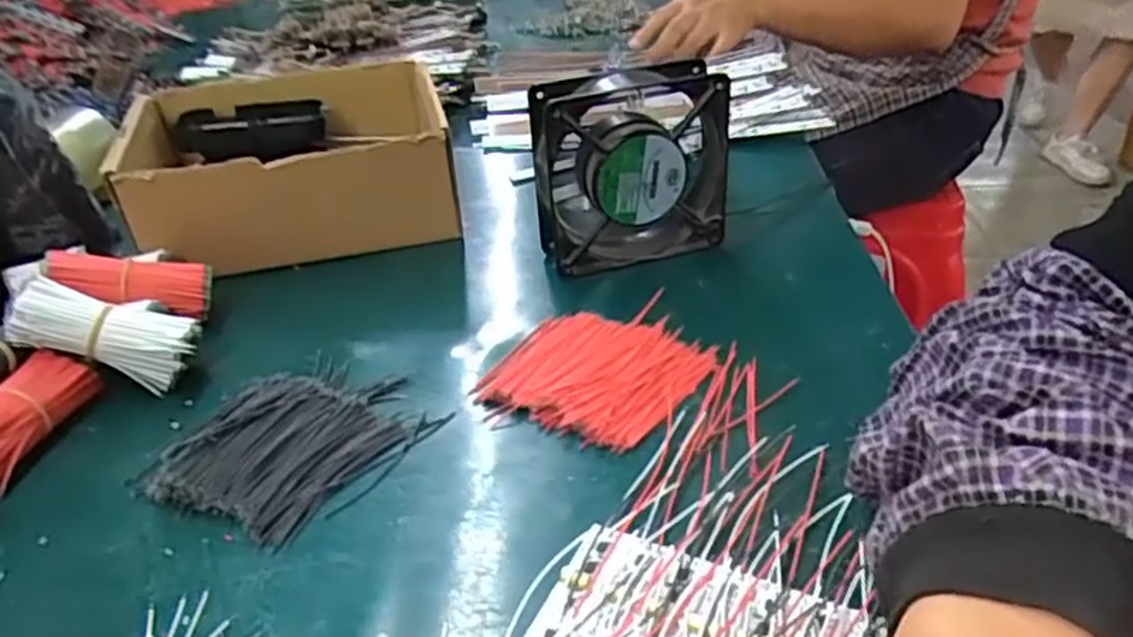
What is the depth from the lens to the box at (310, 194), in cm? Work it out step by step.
Edges: (111, 194), (451, 145)
Actual size parallel to the image plane ≈ 25.7 cm
Size in pixels = √((451 − 111)² + (194 − 145)²) = 344 px
Focal length ≈ 830 px
Distance from the camera = focal length × actual size / size in pixels = 830 × 25.7 / 344 = 62.0 cm
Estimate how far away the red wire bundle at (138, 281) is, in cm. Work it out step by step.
Edges: (44, 261), (210, 292)
Actual size parallel to the image plane ≈ 10.2 cm
Size in pixels = √((210 − 44)² + (292 − 261)²) = 169 px
Distance from the camera = focal length × actual size / size in pixels = 830 × 10.2 / 169 = 50.1 cm
